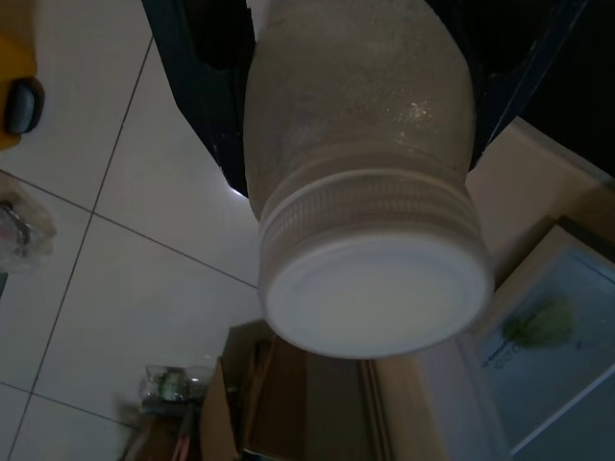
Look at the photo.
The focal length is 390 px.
- What depth does the camera see the white lid at column 369, row 288 at? Reply in plain English.
- The camera is 6.4 centimeters from the white lid at column 369, row 288.
- Give me the range from the camera to pixel column 203, row 54. Reply in plain English.
- Close to 6.3 centimeters.
- Distance of pixel column 495, row 113 from the lens? Reply in plain English.
- It's roughly 7.3 centimeters from the lens.
- What is the depth value of pixel column 328, row 132? Reply in plain English.
- Around 6.3 centimeters.
- Quick one: pixel column 363, row 133 or pixel column 114, row 429, which is farther out from the camera? Reply in plain English.
- Pixel column 114, row 429 sits farther back.
- Which is nearer to us in this shot, pixel column 274, row 223 or pixel column 36, row 330? Reply in plain English.
- Pixel column 274, row 223.
- Please determine how far apart pixel column 274, row 223 and the white lid at column 369, row 288 are. Reply in plain English.
- That's roughly 1.9 centimeters.
